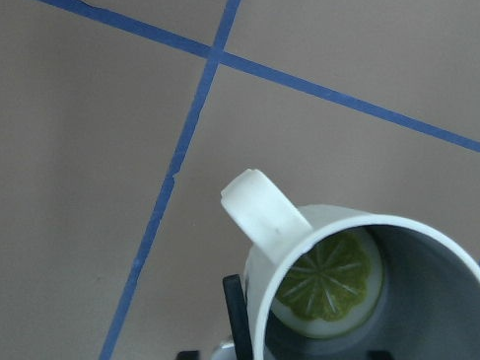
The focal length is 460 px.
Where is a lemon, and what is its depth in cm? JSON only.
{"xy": [326, 296], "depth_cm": 21.0}
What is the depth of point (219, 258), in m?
0.407
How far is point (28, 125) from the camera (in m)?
0.321
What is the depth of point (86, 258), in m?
0.365
